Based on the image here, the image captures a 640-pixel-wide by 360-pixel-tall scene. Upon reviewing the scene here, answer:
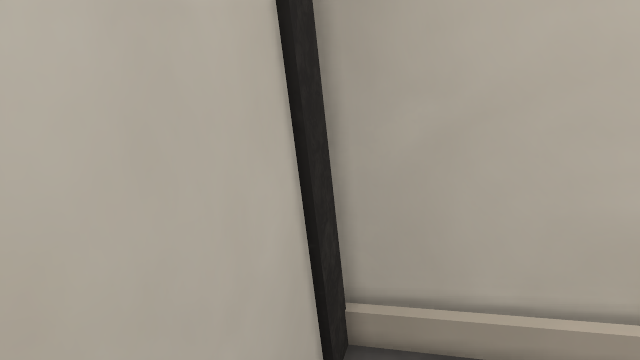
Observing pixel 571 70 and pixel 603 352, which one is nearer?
pixel 571 70

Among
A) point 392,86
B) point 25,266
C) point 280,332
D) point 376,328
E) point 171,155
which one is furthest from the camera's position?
point 376,328

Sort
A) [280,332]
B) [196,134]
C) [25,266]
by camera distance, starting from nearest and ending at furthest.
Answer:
[25,266]
[196,134]
[280,332]

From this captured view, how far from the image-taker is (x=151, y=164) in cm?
33.5

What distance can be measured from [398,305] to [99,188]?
71.1 centimetres

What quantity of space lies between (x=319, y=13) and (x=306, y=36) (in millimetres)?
120

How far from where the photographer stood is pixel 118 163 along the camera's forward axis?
0.302 metres

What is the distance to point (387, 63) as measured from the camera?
2.368ft

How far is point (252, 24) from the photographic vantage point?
509 millimetres

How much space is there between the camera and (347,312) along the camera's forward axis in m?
0.824

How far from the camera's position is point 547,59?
0.648 m

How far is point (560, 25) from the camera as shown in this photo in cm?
62.9

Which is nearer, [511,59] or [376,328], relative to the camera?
[511,59]

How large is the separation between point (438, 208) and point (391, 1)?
0.380m

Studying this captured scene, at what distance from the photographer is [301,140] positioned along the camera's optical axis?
631 millimetres

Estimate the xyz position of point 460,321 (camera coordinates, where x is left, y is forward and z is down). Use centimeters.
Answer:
(-26.0, 75.6, 26.2)

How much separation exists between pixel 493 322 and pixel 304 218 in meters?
0.399

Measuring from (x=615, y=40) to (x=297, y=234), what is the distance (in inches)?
22.23

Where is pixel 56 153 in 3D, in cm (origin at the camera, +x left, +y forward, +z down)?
(16.5, 25.6, -1.7)

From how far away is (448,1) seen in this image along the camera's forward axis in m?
0.664

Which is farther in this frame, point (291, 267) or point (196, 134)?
point (291, 267)

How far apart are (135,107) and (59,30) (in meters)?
0.075

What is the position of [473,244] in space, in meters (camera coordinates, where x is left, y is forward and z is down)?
(-0.292, 0.776, 0.123)
